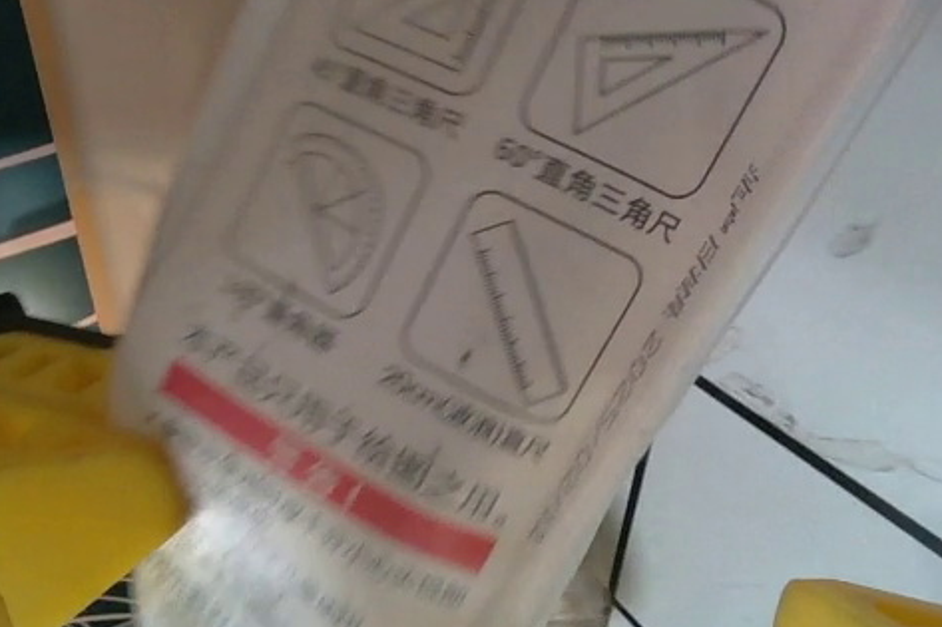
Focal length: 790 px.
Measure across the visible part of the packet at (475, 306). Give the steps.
Actual size ≈ 7.5 cm
Edges: (189, 146), (665, 413)
Apparent size = √((665 - 189)² + (413 - 146)²) = 546 px
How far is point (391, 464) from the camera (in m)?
0.106
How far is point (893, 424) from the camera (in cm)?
15.7
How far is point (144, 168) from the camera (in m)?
0.515
